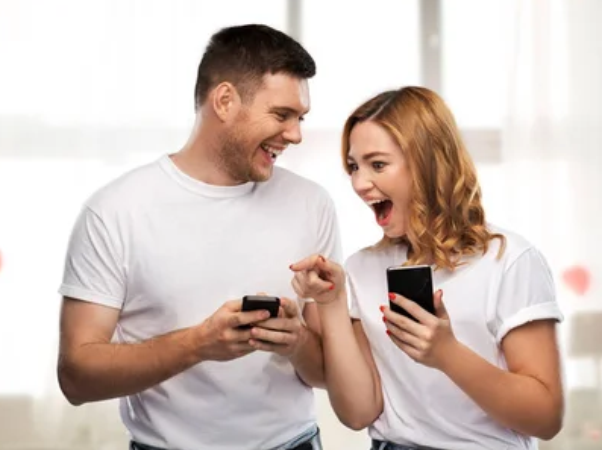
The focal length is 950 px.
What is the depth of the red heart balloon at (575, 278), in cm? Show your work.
Opposite edges: (578, 265), (578, 295)
Actual size: about 10.7 cm
Size in pixels = 295 - 265 = 30 px
Distance = focal length * actual size / size in pixels = 950 * 10.7 / 30 = 338.8 cm
